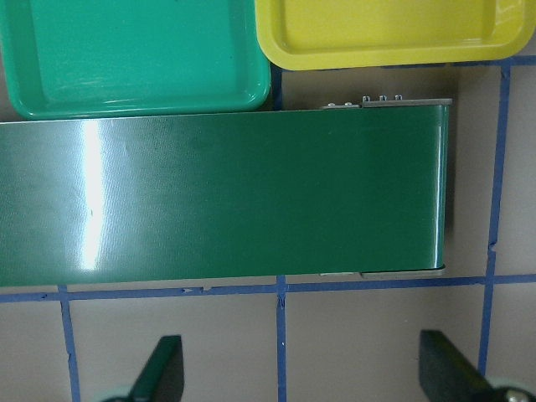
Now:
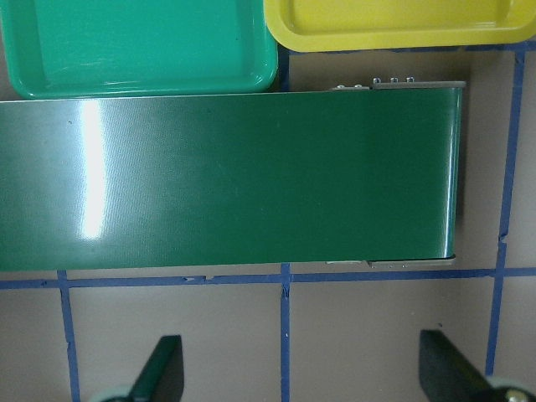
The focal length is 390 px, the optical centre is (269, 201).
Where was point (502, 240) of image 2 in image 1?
[492, 249]
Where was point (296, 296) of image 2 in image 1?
[292, 306]
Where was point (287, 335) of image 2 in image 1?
[284, 343]
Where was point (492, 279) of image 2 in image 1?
[483, 286]
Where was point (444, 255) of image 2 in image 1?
[434, 266]
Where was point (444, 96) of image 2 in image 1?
[431, 113]
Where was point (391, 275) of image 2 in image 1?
[384, 284]
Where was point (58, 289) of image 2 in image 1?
[58, 301]
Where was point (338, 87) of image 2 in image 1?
[329, 105]
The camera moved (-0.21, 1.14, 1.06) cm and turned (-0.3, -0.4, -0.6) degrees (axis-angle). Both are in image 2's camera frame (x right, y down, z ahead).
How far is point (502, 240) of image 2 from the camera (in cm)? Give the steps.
Match in image 1: (492, 249)
Lens distortion: small
Without the rotation = (492, 249) rotated by (0.3, 0.4, 0.6) degrees = (495, 249)
Disparity in y = 249 - 240 = 9 px, too small to triangulate
Depth by eye ≈ 42.4 cm
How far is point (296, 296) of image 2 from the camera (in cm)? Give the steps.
Match in image 1: (292, 306)
Lens distortion: small
Without the rotation = (292, 306) rotated by (0.3, 0.4, 0.6) degrees = (294, 304)
Disparity in y = 304 - 296 = 8 px, too small to triangulate
Depth by eye ≈ 43.4 cm
